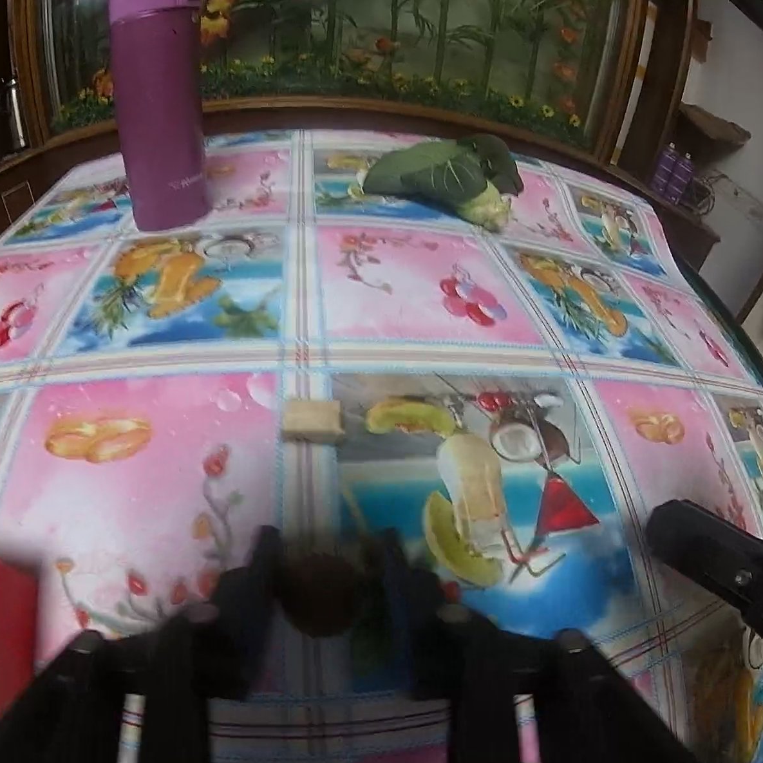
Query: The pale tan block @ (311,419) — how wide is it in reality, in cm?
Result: 2.1 cm wide.
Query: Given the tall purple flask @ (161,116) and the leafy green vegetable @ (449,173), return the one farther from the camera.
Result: The leafy green vegetable is deeper.
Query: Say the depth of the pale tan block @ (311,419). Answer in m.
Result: About 0.138 m.
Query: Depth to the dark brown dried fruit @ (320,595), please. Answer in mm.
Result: I'd say 102 mm.
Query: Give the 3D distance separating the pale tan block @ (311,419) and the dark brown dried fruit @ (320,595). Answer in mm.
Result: Roughly 61 mm in a straight line.
